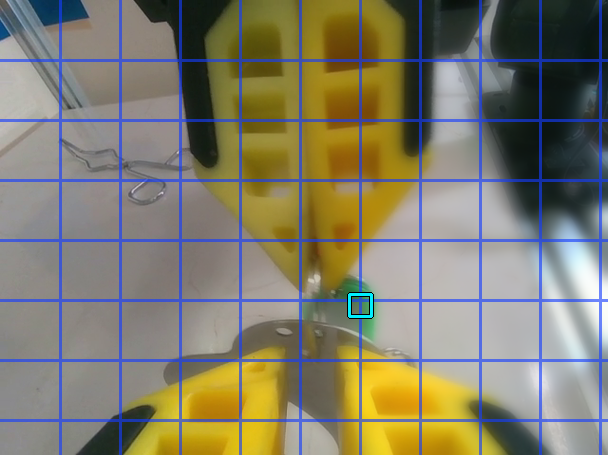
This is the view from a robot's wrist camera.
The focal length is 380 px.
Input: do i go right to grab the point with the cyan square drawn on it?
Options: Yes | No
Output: Yes
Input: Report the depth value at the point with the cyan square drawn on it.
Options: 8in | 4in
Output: 4in
